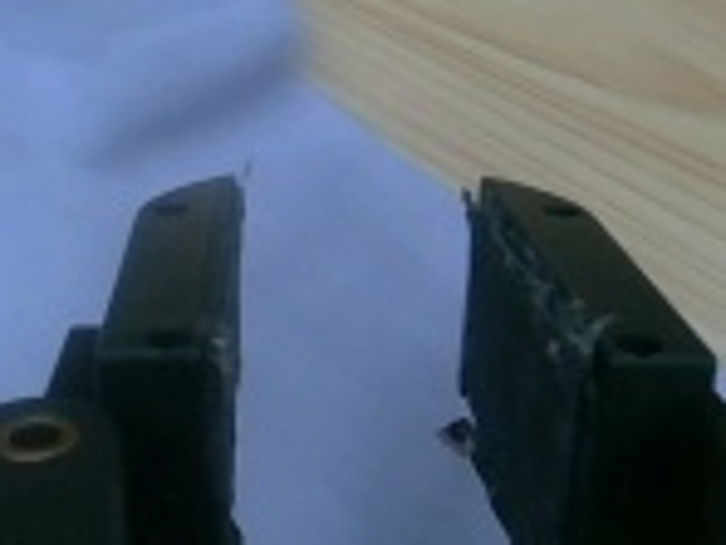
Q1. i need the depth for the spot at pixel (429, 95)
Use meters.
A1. 0.183

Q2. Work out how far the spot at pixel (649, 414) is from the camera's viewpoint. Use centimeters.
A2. 7.7

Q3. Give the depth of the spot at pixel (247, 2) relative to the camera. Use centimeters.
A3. 18.4

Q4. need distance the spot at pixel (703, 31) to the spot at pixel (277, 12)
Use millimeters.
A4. 77

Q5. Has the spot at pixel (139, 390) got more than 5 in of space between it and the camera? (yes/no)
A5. No

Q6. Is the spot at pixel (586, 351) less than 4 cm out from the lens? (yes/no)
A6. No

